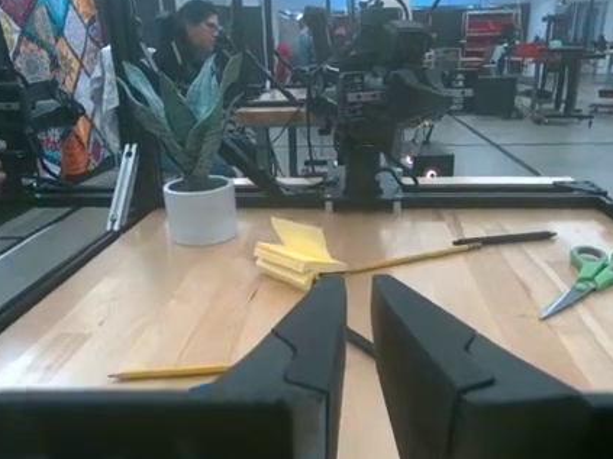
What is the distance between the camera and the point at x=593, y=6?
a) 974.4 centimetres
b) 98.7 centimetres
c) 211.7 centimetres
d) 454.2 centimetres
d
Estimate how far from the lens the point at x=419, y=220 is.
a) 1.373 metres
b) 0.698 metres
b
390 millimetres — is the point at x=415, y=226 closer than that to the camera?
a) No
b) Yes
a
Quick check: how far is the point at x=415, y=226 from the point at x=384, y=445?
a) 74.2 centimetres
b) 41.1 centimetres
b
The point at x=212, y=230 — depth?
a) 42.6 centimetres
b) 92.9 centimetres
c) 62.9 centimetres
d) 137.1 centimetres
c
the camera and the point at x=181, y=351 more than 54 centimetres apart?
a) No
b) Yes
a
